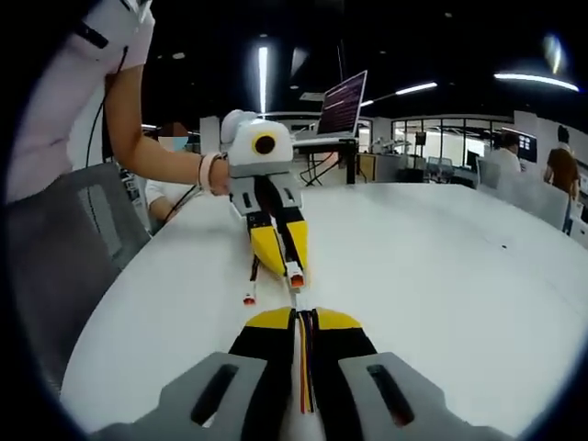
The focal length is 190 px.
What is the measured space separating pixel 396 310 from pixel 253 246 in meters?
0.145

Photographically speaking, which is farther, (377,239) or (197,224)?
(197,224)

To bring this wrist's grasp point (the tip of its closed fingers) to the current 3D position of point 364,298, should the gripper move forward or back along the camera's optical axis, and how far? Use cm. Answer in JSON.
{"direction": "forward", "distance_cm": 2.9}

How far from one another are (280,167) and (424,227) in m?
0.262

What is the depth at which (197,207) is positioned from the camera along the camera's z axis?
44.8cm

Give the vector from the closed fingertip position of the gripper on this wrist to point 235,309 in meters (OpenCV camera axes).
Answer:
(-0.066, 0.017, 0.021)

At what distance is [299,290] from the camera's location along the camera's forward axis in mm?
171

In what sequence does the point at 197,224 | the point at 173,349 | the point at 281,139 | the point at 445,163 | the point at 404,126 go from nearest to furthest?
the point at 173,349 → the point at 281,139 → the point at 197,224 → the point at 445,163 → the point at 404,126

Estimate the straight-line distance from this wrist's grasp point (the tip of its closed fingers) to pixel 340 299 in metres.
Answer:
0.041

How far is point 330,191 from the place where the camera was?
1.804 ft

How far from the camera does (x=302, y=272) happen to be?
0.177 metres

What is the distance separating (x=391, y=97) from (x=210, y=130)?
17.687ft

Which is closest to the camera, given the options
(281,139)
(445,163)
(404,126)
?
(281,139)

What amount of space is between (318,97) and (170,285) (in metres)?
5.669

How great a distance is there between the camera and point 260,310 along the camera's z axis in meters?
0.148

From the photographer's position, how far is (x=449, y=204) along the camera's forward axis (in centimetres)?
42.2

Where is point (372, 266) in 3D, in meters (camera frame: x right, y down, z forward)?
(0.080, 0.047, 0.200)

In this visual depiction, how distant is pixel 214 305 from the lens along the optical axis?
15.1cm

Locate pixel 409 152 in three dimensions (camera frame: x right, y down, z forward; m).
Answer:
(3.198, -2.078, 4.756)

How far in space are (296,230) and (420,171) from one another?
477.5 cm

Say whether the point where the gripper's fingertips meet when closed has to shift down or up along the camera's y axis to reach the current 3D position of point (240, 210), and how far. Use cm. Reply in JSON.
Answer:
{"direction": "up", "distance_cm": 6.9}

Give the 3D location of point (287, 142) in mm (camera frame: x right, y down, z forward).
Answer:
(-13, -84, 189)

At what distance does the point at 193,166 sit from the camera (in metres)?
0.285

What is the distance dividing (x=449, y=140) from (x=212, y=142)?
7125 millimetres

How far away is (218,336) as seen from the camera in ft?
0.392

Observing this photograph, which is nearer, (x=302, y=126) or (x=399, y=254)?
(x=399, y=254)

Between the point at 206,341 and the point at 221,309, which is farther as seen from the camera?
the point at 221,309
